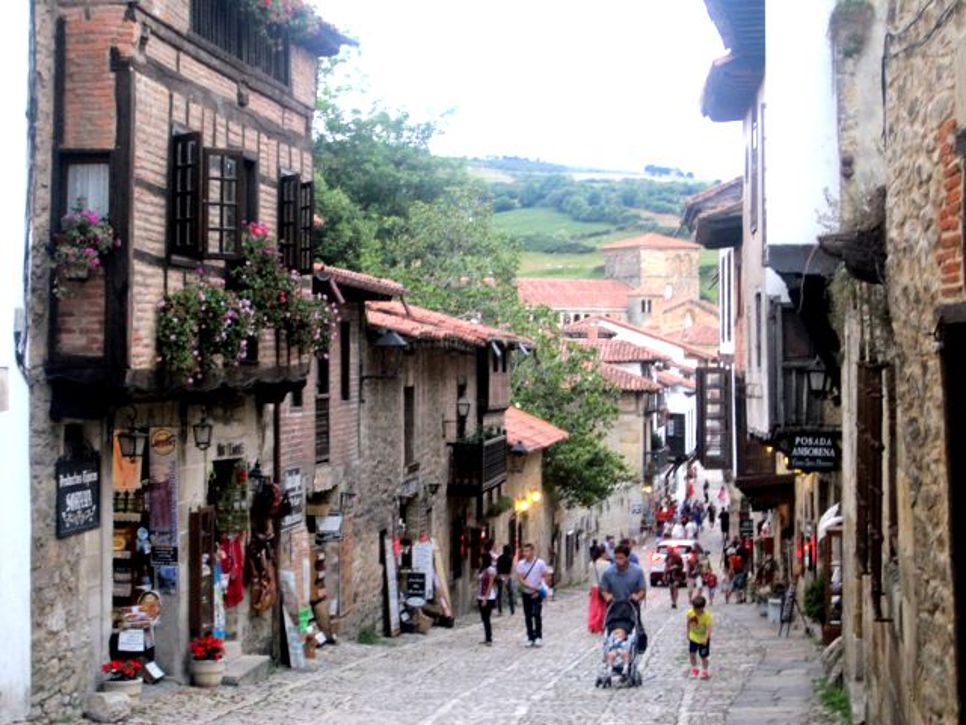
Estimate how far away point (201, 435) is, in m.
17.609
